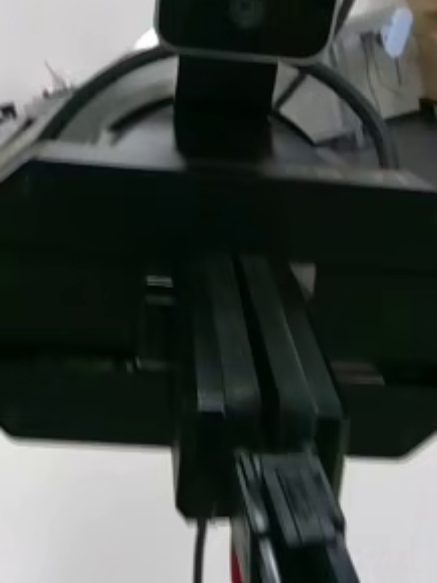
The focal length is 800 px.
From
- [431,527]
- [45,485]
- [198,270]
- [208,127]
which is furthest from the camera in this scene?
[45,485]

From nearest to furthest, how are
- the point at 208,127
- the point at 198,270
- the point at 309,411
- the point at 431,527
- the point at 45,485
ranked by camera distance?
the point at 309,411, the point at 198,270, the point at 208,127, the point at 431,527, the point at 45,485

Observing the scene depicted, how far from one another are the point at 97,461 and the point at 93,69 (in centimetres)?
421.0

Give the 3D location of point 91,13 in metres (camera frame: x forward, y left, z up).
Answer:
(4.681, 0.783, 1.716)

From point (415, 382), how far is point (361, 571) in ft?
1.76

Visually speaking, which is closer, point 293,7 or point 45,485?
point 293,7

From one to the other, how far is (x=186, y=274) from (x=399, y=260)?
0.153ft

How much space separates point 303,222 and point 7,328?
66 millimetres

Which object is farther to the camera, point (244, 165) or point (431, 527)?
point (431, 527)

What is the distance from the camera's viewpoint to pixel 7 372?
0.17 m

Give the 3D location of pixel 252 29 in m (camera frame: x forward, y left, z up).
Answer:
(0.178, -0.008, 0.061)

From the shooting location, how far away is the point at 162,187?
16.3cm

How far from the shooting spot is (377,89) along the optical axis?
4904mm

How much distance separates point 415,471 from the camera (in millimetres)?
771

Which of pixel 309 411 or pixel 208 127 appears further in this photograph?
pixel 208 127

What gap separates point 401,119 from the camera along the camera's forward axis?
5.11 m

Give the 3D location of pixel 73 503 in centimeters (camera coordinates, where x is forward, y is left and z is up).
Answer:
(86.2, 15.0, -21.6)

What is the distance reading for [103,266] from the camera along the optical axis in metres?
0.17

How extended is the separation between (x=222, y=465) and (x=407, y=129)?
5.10 metres

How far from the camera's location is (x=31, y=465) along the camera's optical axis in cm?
95.3

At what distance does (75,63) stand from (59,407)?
4.88 metres

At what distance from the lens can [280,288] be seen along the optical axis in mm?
155

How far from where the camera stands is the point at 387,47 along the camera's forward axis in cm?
463.8
